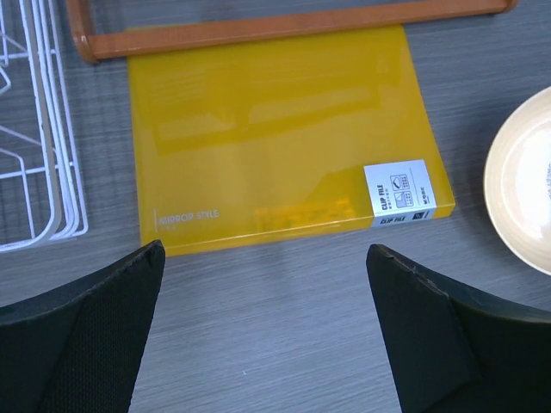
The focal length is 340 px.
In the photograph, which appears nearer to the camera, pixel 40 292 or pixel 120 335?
pixel 120 335

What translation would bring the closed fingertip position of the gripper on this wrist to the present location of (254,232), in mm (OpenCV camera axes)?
(-17, 4, 163)

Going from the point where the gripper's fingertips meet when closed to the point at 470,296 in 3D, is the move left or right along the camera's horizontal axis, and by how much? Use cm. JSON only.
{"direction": "right", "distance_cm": 5.3}

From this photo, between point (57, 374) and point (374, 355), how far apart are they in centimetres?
31.5

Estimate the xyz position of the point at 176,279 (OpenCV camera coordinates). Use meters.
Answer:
(-0.094, 0.066, 0.315)

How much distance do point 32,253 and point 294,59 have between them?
0.316 m

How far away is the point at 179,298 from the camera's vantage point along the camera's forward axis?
313 millimetres

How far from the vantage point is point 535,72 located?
1.365 feet

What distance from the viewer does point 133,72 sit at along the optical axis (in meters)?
0.335

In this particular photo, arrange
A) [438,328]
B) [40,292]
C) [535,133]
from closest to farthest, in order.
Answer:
[438,328] < [40,292] < [535,133]

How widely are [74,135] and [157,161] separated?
8.6cm

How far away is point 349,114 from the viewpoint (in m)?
0.356

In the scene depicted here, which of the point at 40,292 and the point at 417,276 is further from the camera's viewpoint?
the point at 40,292

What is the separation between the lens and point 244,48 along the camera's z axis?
35.4 cm

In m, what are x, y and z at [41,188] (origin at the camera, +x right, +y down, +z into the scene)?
(-0.216, -0.019, 0.307)

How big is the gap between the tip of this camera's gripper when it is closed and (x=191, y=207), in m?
0.178

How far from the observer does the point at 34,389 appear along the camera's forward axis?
0.219ft

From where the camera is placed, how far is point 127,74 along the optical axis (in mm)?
338

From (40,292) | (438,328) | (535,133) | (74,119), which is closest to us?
(438,328)

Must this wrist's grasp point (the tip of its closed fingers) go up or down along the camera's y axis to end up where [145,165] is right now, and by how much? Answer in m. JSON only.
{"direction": "up", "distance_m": 0.058}

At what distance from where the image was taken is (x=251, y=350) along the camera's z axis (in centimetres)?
31.4

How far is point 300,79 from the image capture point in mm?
357

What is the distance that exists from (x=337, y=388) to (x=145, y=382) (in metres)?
0.176

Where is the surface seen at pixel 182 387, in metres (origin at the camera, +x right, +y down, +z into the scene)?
(-0.084, 0.161, 0.300)

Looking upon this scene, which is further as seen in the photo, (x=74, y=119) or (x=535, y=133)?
(x=535, y=133)

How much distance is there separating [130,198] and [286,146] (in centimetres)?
15.8
